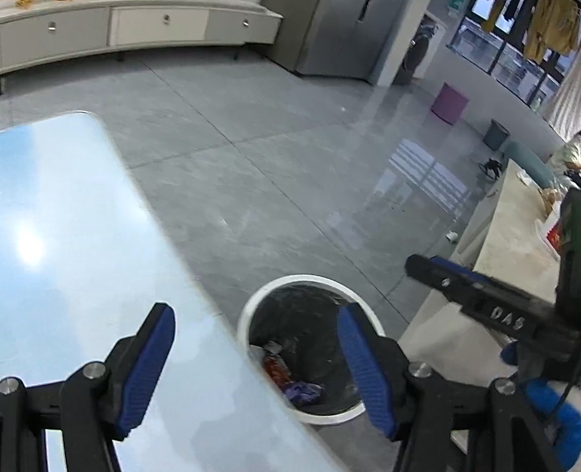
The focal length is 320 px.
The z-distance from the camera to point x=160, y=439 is 0.15 meters.
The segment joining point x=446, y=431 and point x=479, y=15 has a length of 4.41 meters.
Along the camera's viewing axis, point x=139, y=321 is 0.19 meters out.
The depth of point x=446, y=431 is 0.06 meters.
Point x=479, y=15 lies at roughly 2.62 meters from the camera.
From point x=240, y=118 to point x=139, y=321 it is 1.32 meters.
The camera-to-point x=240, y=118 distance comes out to 1.36 meters.
